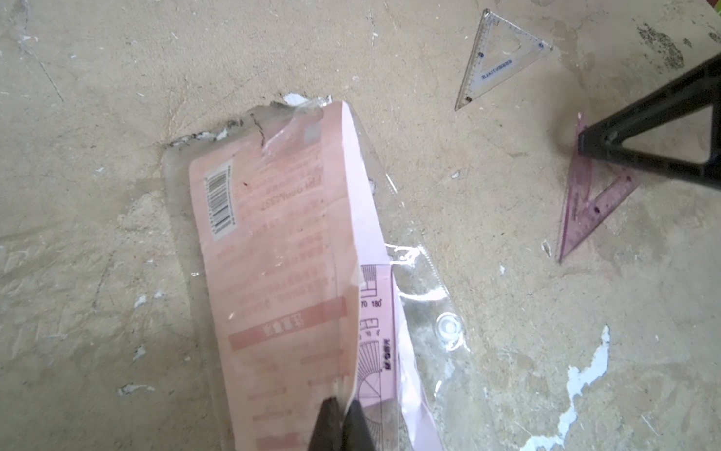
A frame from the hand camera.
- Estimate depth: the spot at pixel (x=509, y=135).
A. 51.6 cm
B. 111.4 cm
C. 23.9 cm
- C
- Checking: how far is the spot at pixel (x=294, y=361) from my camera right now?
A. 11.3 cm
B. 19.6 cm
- A
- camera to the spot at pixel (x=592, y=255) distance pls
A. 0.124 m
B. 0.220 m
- B
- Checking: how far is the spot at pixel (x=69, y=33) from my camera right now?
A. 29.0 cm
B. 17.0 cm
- B
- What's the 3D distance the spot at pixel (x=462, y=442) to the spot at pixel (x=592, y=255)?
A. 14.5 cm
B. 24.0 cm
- A
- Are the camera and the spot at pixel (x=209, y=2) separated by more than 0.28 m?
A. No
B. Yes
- A
